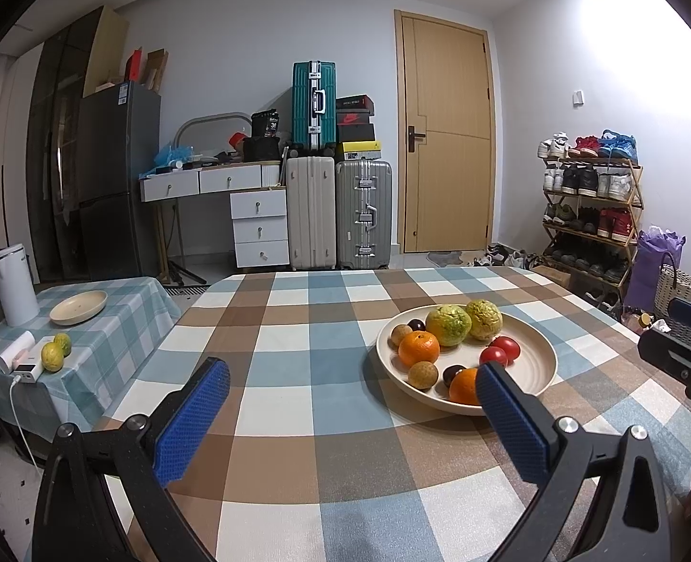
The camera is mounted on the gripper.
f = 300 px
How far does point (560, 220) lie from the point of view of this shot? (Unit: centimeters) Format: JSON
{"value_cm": 164.7}
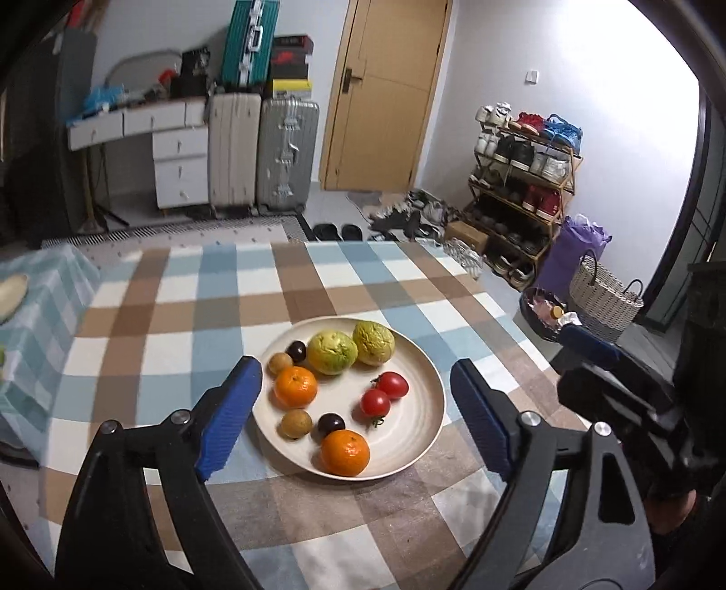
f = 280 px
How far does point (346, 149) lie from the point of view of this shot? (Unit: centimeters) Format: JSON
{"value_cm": 243.2}
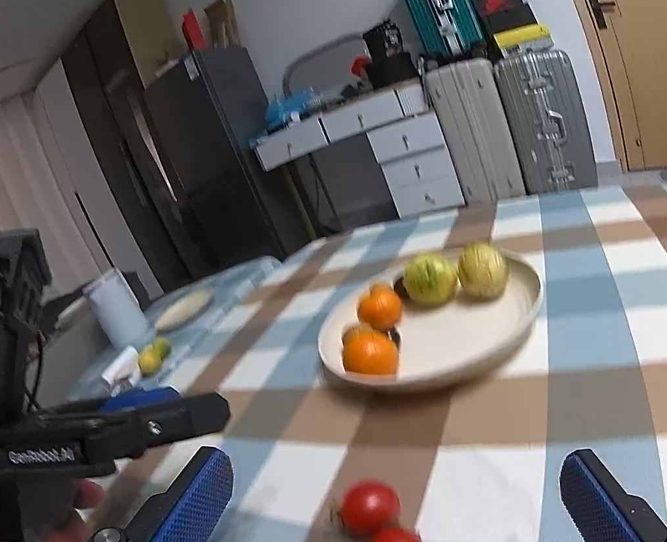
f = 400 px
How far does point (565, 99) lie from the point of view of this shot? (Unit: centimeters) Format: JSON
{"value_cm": 150.3}
